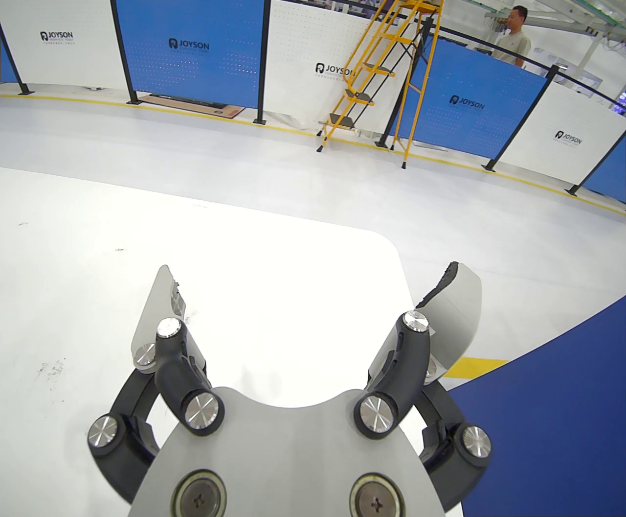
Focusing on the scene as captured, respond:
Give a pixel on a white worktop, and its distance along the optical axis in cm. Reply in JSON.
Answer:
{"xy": [245, 254], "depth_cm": 35.9}

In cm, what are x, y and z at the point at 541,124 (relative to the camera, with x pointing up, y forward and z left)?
(145.7, 238.0, -282.2)

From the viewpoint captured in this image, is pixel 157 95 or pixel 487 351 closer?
pixel 487 351

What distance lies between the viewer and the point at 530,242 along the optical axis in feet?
5.785

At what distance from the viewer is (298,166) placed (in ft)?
6.687

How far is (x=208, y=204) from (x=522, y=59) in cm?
329.1

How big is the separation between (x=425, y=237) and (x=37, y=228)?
5.864ft

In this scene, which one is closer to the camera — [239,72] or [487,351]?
[487,351]

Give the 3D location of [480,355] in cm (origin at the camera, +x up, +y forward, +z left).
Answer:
(-48.6, 103.6, -85.7)

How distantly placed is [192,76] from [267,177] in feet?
4.761

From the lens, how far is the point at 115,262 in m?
0.317

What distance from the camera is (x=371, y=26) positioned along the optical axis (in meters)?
1.876

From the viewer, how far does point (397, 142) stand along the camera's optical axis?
2.699 m

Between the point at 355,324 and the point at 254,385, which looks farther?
the point at 355,324

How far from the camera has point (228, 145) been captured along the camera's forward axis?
210.0cm

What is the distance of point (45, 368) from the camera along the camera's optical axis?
8.66 inches

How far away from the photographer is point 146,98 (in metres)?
2.467

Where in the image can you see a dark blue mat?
(563, 391)

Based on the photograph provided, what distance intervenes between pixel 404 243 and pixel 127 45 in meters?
3.026

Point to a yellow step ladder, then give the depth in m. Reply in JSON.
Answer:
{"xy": [340, 118], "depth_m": 2.047}
